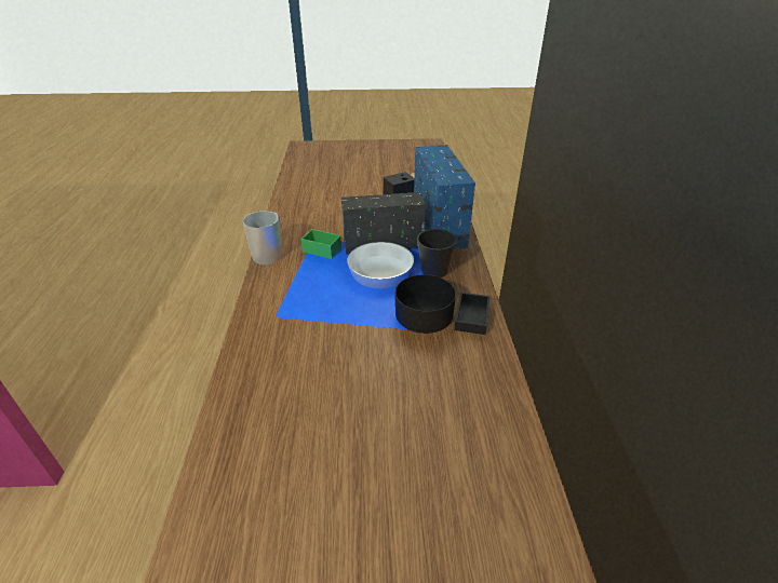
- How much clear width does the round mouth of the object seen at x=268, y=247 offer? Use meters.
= 0.07
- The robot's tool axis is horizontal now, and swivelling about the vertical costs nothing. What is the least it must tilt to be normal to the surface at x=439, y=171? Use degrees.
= 90
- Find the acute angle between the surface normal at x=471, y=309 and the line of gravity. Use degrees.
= 0
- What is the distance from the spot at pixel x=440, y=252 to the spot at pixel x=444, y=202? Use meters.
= 0.12
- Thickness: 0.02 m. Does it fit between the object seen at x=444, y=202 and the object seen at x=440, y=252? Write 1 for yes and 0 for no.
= 1
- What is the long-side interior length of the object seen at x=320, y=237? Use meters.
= 0.07
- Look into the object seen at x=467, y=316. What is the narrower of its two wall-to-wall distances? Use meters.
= 0.05
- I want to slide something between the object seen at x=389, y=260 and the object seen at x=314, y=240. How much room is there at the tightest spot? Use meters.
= 0.05
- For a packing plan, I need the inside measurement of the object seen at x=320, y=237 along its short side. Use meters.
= 0.04
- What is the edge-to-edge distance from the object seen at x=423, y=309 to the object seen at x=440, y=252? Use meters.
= 0.05
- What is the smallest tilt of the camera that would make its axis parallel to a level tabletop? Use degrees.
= 37
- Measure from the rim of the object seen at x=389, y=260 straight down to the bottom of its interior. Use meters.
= 0.03
